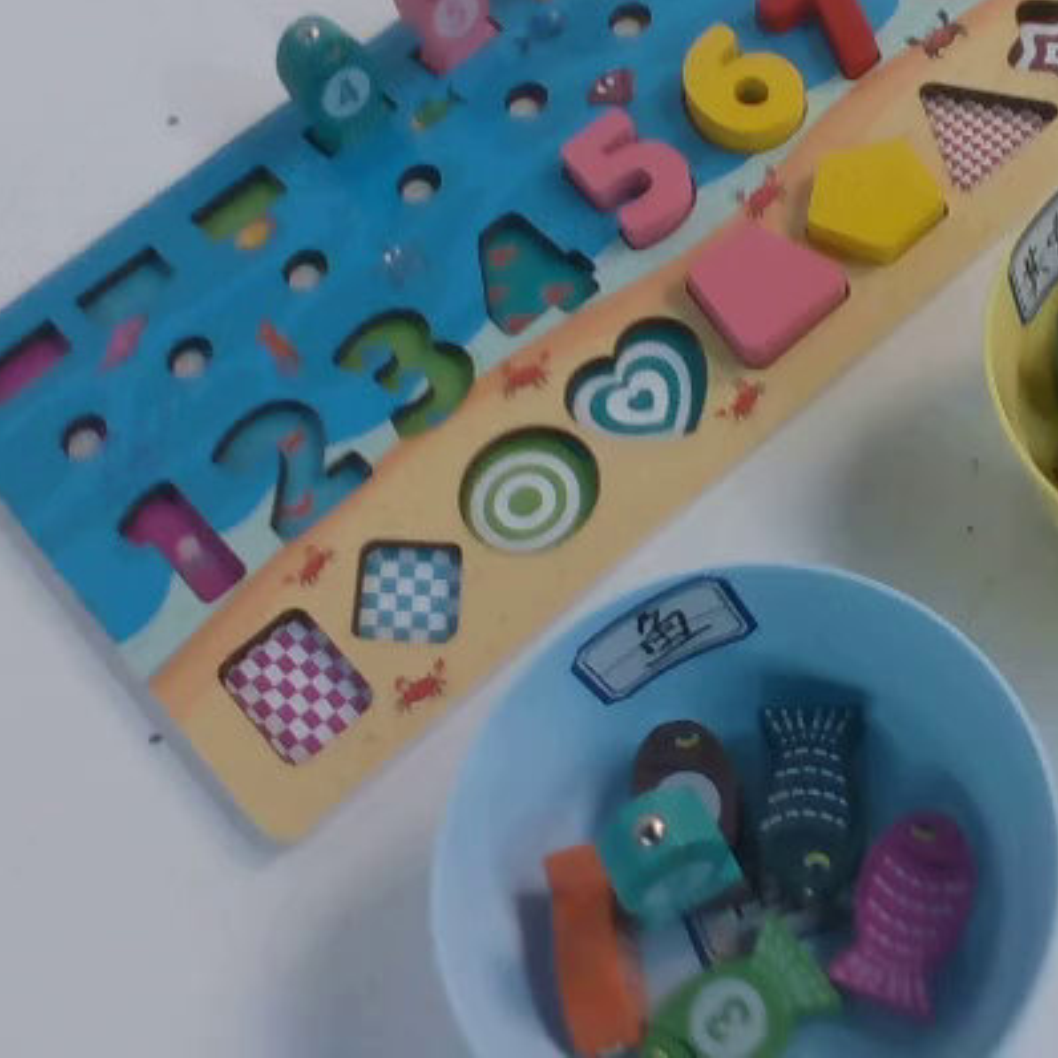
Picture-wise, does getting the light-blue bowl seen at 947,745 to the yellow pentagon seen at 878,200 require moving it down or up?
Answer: up
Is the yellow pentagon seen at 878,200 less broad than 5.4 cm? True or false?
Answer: True.
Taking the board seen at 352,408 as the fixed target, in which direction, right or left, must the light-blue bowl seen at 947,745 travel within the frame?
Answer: left
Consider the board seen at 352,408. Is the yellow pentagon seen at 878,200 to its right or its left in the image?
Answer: right
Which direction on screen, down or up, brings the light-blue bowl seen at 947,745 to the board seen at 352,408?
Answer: up
